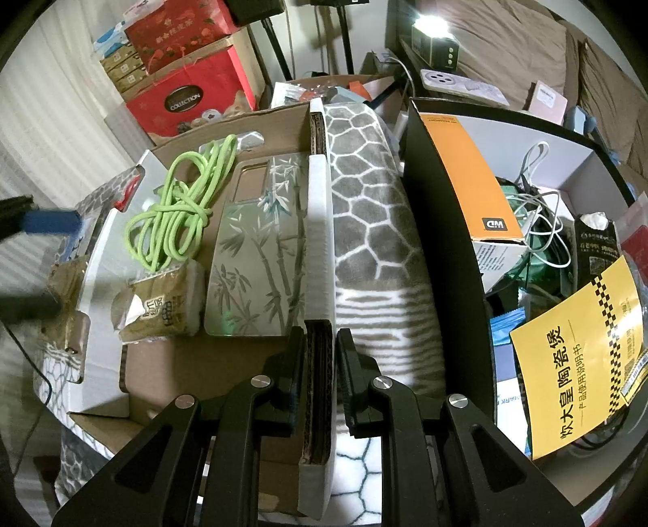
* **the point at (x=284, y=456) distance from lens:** 11.4 centimetres
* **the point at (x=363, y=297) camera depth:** 15.5 centimetres
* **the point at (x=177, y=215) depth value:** 17.2 centimetres
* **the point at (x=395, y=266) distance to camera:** 16.1 centimetres
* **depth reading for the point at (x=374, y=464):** 10.8 centimetres
